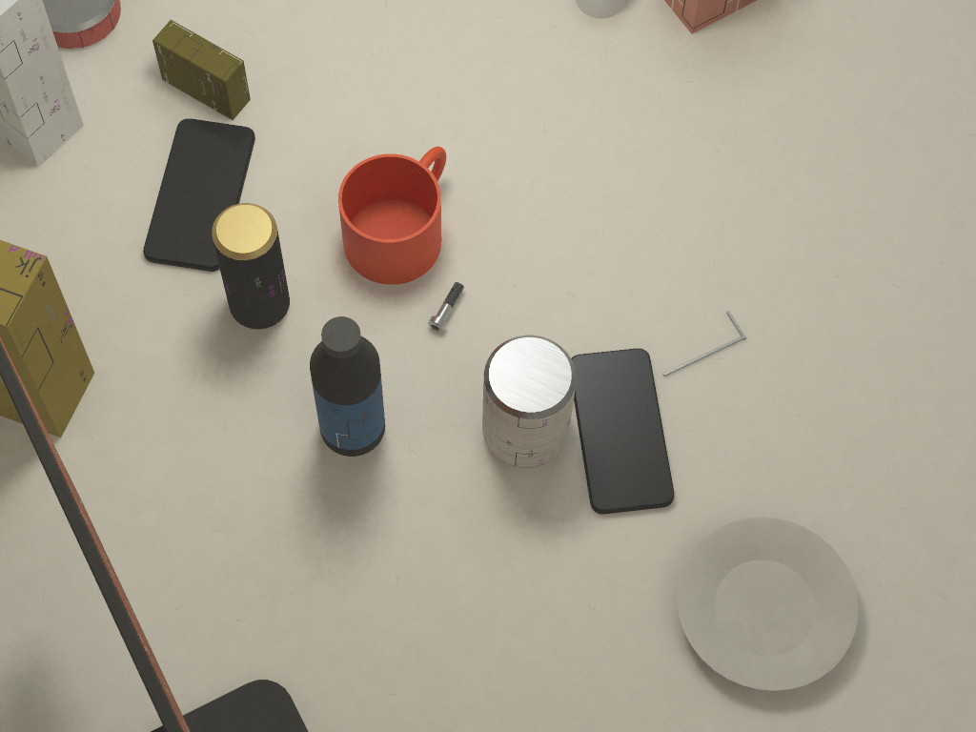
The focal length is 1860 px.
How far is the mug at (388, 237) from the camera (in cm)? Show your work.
Actual size ≈ 11.3 cm
Opposite edges: (385, 283), (394, 154)
Size in the image = √((394 − 385)² + (283 − 154)²) = 129 px
Depth = focal length × actual size ÷ size in the image = 1860 × 11.3 ÷ 129 = 162.9 cm
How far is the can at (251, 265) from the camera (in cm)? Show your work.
Actual size ≈ 5.2 cm
Opposite edges: (220, 271), (282, 260)
Size in the image = √((282 − 220)² + (271 − 260)²) = 63 px
Depth = focal length × actual size ÷ size in the image = 1860 × 5.2 ÷ 63 = 153.5 cm
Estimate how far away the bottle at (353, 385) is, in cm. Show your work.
Actual size ≈ 5.3 cm
Opposite edges: (314, 389), (381, 383)
Size in the image = √((381 − 314)² + (389 − 383)²) = 67 px
Depth = focal length × actual size ÷ size in the image = 1860 × 5.3 ÷ 67 = 147.1 cm
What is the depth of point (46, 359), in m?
1.483
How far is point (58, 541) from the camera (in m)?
1.536
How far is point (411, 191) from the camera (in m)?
1.656
